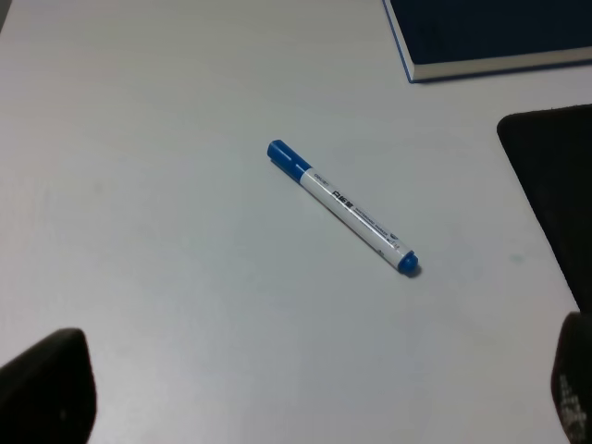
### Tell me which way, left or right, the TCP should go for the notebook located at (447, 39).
right

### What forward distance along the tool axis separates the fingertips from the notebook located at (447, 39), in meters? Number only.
0.397

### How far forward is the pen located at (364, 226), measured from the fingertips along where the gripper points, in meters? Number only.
0.244

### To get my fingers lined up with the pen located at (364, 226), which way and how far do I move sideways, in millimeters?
41 to the right

